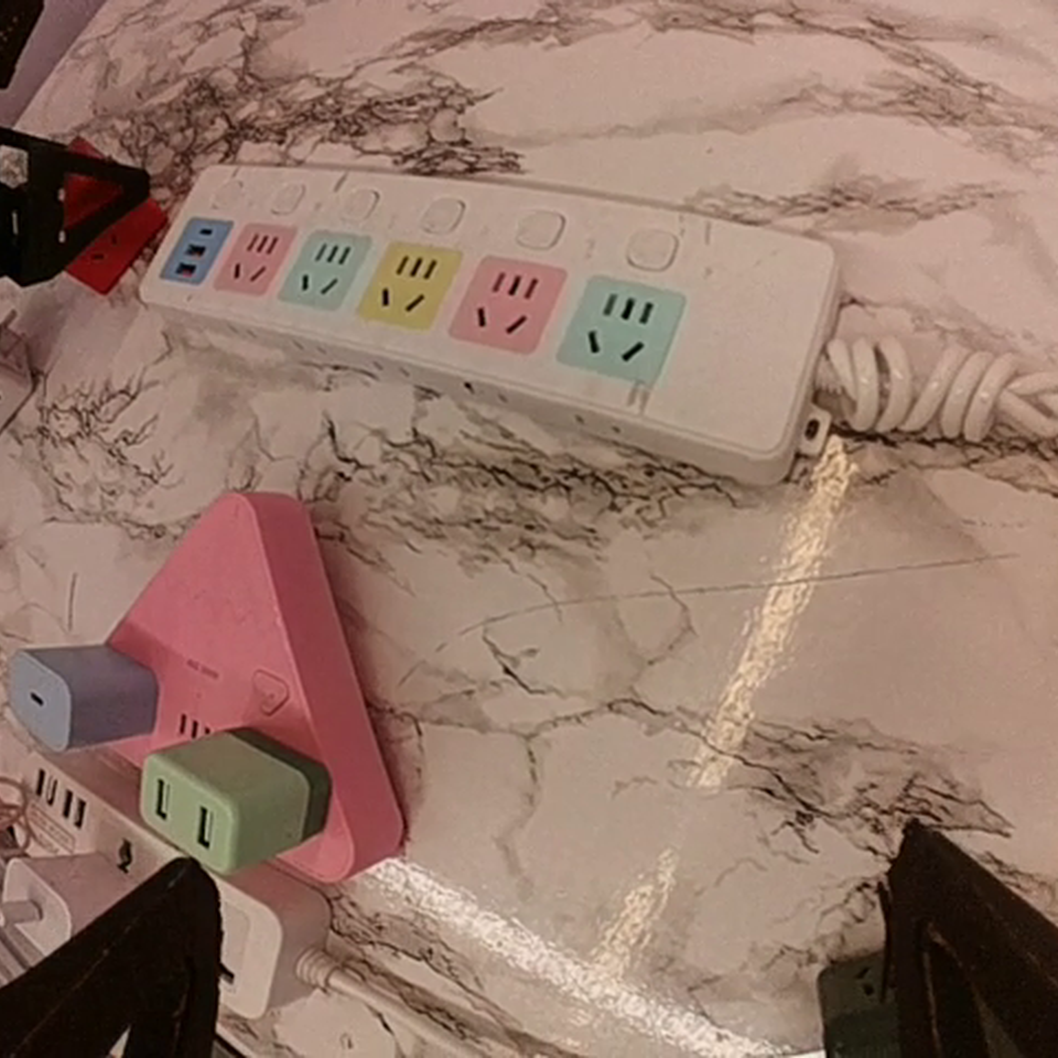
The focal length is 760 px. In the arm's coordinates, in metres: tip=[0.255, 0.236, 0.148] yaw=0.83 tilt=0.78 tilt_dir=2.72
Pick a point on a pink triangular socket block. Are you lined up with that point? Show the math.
Pink triangular socket block: at (236, 629)
Where the gripper would land, going straight down: (679, 808)
Error right in the picture ~ -0.138 m
Error up in the picture ~ 0.059 m
Picture right, in the arm's axes = (cos(yaw), sin(yaw)) = (cos(0.83), sin(0.83)) = (0.675, 0.738)
Picture up, in the arm's axes = (-sin(yaw), cos(yaw)) = (-0.738, 0.675)
Move = error right * picture right + error up * picture up = -0.138 * (0.675, 0.738) + 0.059 * (-0.738, 0.675) = (-0.137, -0.062) m
New position = tip + move = (0.255, 0.236) + (-0.137, -0.062) = (0.118, 0.174) m
Distance to move = sqrt((-0.137)**2 + (-0.062)**2) = 0.150 m
Lined up (within 0.02 m)? 0.150 >= 0.02, so no
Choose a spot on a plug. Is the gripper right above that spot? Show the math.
Plug: at (232, 799)
Where the gripper would land, going straight down: (679, 808)
Error right in the picture ~ -0.108 m
Error up in the picture ~ 0.006 m
Picture right, in the arm's axes = (cos(yaw), sin(yaw)) = (cos(0.83), sin(0.83)) = (0.675, 0.738)
Picture up, in the arm's axes = (-sin(yaw), cos(yaw)) = (-0.738, 0.675)
Move = error right * picture right + error up * picture up = -0.108 * (0.675, 0.738) + 0.006 * (-0.738, 0.675) = (-0.077, -0.076) m
New position = tip + move = (0.255, 0.236) + (-0.077, -0.076) = (0.178, 0.160) m
Distance to move = sqrt((-0.077)**2 + (-0.076)**2) = 0.108 m
Lined up (within 0.02 m)? 0.108 >= 0.02, so no
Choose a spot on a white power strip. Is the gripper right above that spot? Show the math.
White power strip: at (653, 329)
Where the gripper would land, going straight down: (679, 808)
Error right in the picture ~ 0.005 m (measured parallel to the ground, though from here the point appears left of the landing spot)
Error up in the picture ~ 0.146 m
Picture right, in the arm's axes = (cos(yaw), sin(yaw)) = (cos(0.83), sin(0.83)) = (0.675, 0.738)
Picture up, in the arm's axes = (-sin(yaw), cos(yaw)) = (-0.738, 0.675)
Move = error right * picture right + error up * picture up = 0.005 * (0.675, 0.738) + 0.146 * (-0.738, 0.675) = (-0.104, 0.102) m
New position = tip + move = (0.255, 0.236) + (-0.104, 0.102) = (0.151, 0.338) m
Distance to move = sqrt((-0.104)**2 + 0.102**2) = 0.146 m
Lined up (within 0.02 m)? 0.146 >= 0.02, so no
